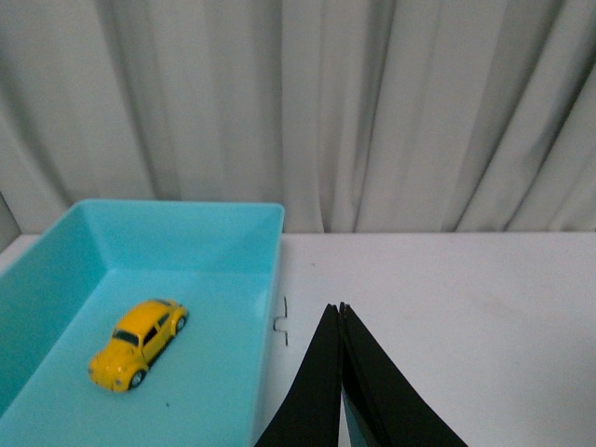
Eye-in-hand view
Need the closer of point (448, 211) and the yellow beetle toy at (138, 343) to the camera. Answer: The yellow beetle toy at (138, 343) is closer to the camera.
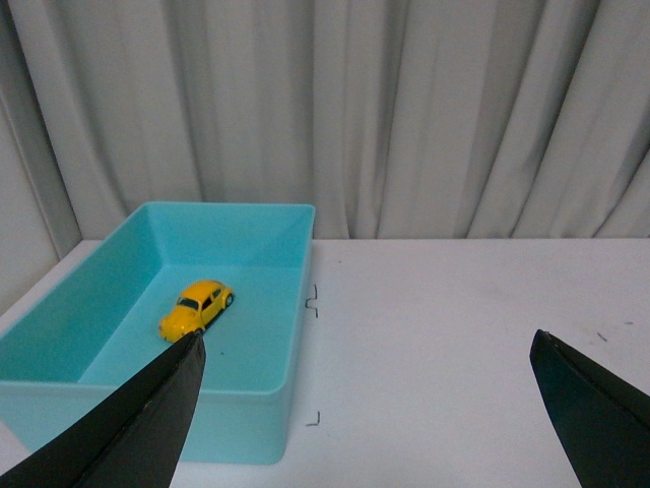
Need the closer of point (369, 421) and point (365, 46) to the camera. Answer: Point (369, 421) is closer to the camera.
